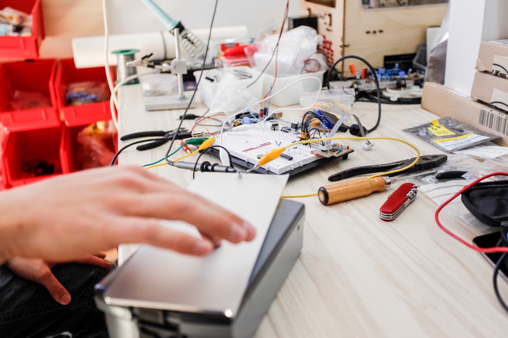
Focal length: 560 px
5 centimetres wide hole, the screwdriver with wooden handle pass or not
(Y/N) Y
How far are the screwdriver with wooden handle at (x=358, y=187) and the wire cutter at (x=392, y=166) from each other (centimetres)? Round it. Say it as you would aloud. ten centimetres
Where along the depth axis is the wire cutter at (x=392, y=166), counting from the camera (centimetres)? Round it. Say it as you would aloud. eighty-six centimetres
